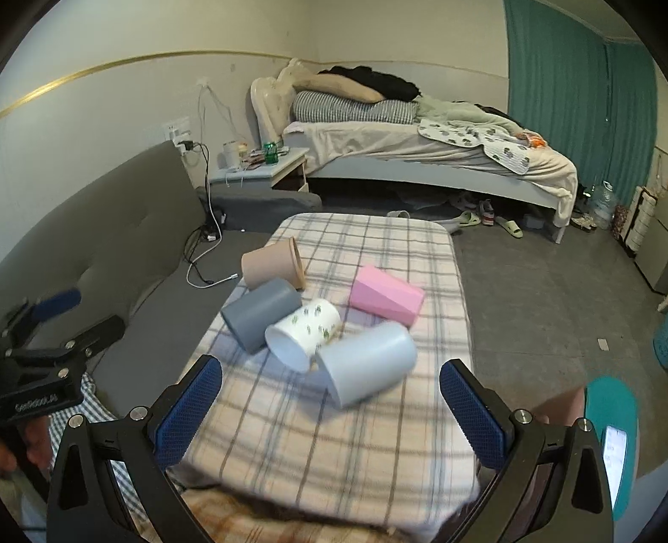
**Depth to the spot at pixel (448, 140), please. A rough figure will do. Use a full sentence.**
Judging by eye, the spot at pixel (448, 140) is 1.28 metres from the camera.

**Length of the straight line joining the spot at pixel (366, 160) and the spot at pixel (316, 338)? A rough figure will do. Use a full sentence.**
The vector from the spot at pixel (366, 160) to the spot at pixel (316, 338) has a length of 1.42 metres.

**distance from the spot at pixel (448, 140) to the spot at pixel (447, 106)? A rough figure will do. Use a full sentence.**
The spot at pixel (447, 106) lies at a distance from the spot at pixel (448, 140) of about 0.79 metres.

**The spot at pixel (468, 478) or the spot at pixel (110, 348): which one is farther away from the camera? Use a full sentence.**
Ranking the spot at pixel (468, 478) and the spot at pixel (110, 348) by depth, the farther comes out as the spot at pixel (110, 348).

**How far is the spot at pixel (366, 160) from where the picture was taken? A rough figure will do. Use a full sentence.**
The depth of the spot at pixel (366, 160) is 1.48 metres.

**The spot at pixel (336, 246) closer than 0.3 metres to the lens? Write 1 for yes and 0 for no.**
0

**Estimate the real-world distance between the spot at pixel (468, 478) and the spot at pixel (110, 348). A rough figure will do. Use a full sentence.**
The distance from the spot at pixel (468, 478) to the spot at pixel (110, 348) is 0.94 metres.

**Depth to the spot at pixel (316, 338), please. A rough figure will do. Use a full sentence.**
The z-distance from the camera to the spot at pixel (316, 338) is 0.30 metres.

